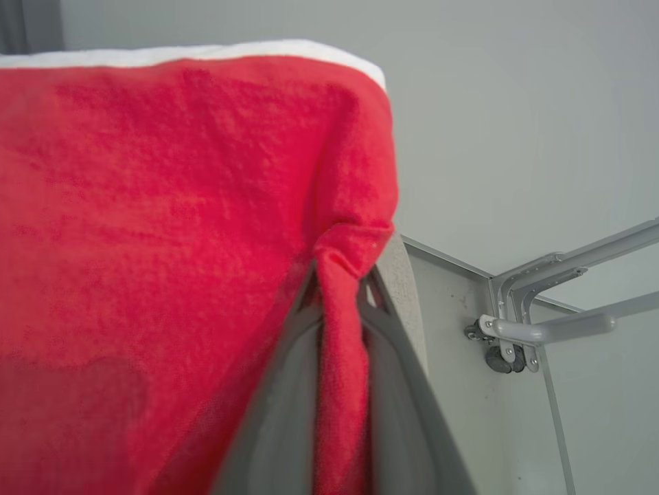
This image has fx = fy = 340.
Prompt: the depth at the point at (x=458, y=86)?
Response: It's 42.8 centimetres away.

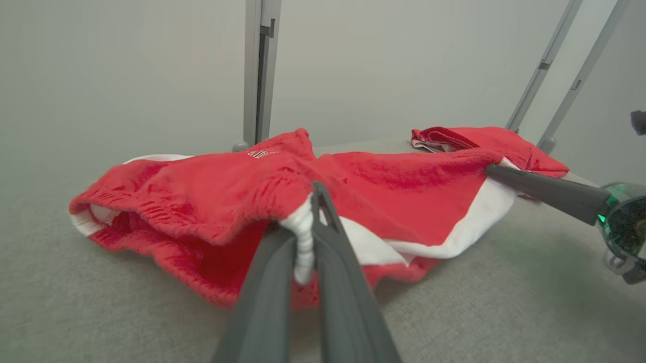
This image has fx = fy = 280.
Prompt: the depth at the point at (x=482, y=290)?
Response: It's 22.4 centimetres away.

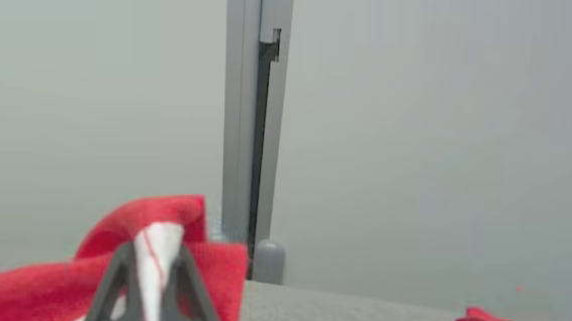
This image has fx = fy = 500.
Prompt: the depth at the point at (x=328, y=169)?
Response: It's 61.2 centimetres away.

